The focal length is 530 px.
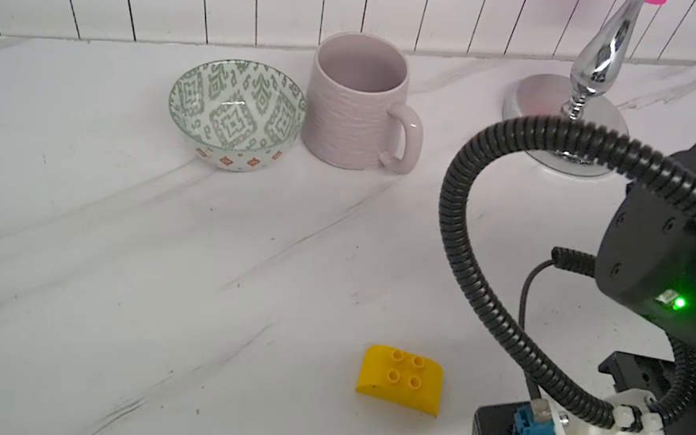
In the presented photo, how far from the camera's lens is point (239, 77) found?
0.51 meters

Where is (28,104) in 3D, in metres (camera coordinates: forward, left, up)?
(0.510, 0.295, 0.097)

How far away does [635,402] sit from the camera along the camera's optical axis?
0.23 m

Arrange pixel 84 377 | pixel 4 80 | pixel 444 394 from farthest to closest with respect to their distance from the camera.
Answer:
pixel 4 80 > pixel 444 394 > pixel 84 377

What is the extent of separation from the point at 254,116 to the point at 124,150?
12.2 centimetres

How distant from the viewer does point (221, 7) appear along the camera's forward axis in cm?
61.0

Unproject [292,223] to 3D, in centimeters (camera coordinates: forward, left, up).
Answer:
(47.5, 4.7, -0.6)

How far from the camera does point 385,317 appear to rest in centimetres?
43.2

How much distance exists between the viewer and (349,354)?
408 mm

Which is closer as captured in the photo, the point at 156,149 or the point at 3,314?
the point at 3,314

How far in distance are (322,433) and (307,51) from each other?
43.1cm

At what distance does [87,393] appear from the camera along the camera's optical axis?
1.183ft

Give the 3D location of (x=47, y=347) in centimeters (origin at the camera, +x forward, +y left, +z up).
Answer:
(37.4, 20.7, -8.5)

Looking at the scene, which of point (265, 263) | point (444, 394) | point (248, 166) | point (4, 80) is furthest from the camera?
point (4, 80)

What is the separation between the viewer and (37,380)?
0.36 metres

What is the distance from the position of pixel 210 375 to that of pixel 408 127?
253 millimetres

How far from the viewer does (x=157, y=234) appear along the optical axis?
44.5cm

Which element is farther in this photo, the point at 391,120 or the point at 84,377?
the point at 391,120

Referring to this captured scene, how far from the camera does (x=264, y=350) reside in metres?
0.40

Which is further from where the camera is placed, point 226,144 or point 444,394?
point 226,144

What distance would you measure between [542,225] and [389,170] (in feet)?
0.52

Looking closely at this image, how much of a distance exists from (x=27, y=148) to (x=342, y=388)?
338 millimetres

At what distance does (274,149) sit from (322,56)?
3.88 inches
